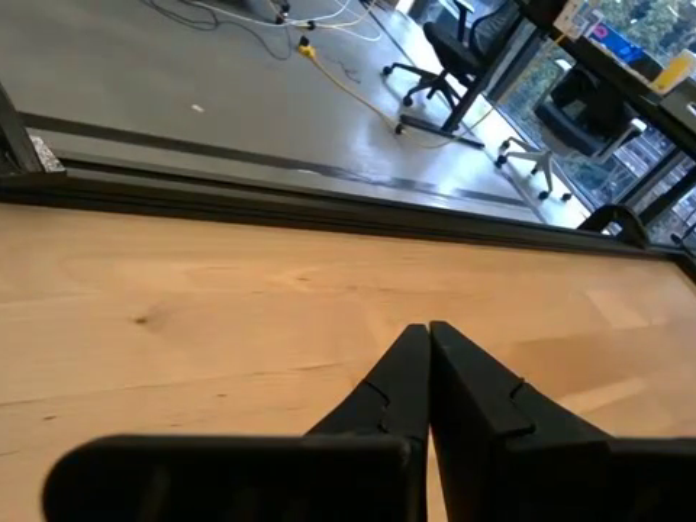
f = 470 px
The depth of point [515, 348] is 12 inches.
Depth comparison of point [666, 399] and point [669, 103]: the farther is point [669, 103].
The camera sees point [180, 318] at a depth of 8 inches.
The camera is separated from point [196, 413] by 7 inches.
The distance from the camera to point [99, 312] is 8 inches.
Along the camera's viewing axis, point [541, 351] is 12 inches out.
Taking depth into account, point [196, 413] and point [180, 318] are 2 inches apart.
